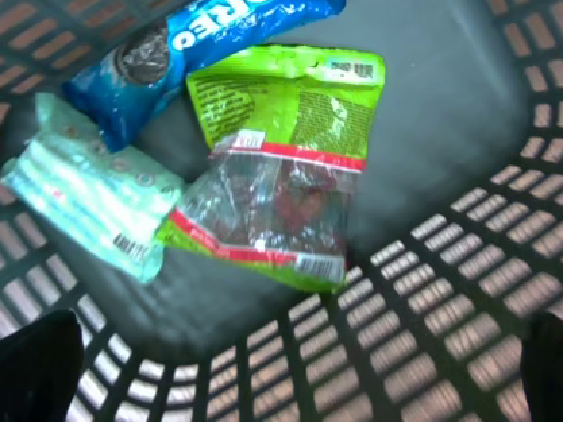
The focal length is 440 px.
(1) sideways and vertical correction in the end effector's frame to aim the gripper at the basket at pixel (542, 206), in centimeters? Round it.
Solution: It's 15 centimeters right and 6 centimeters down.
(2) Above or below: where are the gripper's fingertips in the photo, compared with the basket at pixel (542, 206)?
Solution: The gripper's fingertips appear below the basket at pixel (542, 206) in the photo.
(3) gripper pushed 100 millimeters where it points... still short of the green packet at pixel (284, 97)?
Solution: yes
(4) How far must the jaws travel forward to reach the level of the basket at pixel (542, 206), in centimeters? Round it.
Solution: I'd say 16 centimeters.
